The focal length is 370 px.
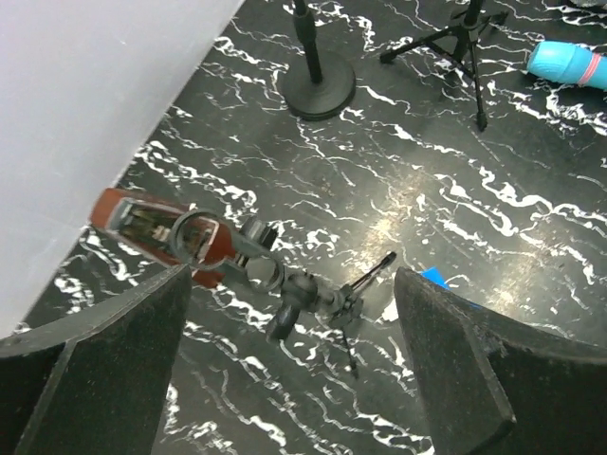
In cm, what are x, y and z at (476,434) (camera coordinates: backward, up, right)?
(-8.4, -4.6, 4.1)

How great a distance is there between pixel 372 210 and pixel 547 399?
1.471 ft

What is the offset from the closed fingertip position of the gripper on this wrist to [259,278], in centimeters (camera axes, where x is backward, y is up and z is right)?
(-2.9, -0.5, -1.6)

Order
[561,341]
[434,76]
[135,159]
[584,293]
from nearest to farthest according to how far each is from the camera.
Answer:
[561,341] < [584,293] < [434,76] < [135,159]

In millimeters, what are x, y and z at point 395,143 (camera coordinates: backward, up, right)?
(-516, 121, 137)

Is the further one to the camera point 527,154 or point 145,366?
point 527,154

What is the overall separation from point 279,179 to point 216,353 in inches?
10.04

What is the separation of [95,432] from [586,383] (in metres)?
0.09

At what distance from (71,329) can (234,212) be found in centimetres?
46.1

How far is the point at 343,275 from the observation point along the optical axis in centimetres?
49.0

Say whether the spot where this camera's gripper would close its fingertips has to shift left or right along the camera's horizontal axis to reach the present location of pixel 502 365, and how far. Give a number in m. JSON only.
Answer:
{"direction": "right", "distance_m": 0.043}

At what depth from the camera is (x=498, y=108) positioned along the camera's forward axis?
1.638 feet

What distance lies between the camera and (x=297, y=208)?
52.2 centimetres

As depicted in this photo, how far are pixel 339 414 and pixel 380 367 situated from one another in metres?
0.08

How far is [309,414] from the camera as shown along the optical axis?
0.46 metres

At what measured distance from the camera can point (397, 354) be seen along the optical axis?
1.502 ft

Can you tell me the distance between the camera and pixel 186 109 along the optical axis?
592mm

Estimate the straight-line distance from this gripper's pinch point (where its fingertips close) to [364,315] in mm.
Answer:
349

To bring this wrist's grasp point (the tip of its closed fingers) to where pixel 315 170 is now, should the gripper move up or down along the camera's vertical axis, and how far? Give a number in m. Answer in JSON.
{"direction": "up", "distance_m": 0.104}

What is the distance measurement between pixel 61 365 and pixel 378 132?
510mm

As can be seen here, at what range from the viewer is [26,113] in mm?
428

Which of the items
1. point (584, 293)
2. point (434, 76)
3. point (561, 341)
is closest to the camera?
point (561, 341)

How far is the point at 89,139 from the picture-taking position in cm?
51.3

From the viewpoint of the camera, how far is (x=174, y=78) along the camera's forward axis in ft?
1.91

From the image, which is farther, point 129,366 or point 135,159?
point 135,159

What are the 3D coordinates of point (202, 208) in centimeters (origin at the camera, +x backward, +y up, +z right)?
(-54.8, 3.3, -13.9)

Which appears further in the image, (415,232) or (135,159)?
(135,159)
